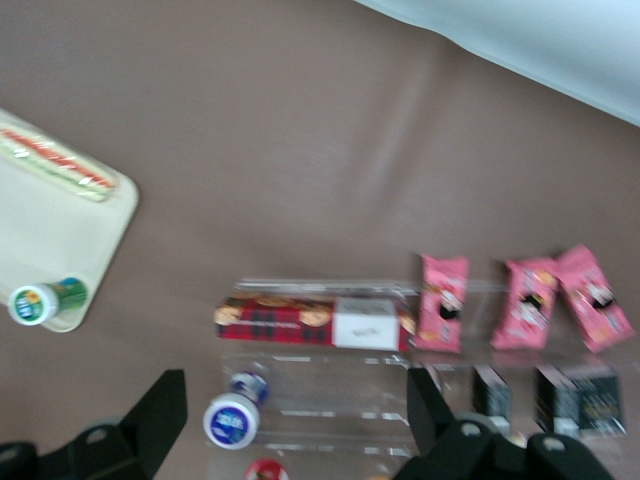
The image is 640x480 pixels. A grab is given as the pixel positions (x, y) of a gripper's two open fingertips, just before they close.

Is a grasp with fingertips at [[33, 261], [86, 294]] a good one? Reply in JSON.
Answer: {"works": false, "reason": "slips"}

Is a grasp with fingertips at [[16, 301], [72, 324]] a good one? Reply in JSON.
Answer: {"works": true}

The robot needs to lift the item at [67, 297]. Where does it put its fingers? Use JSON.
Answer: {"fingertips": [[40, 271], [55, 329]]}

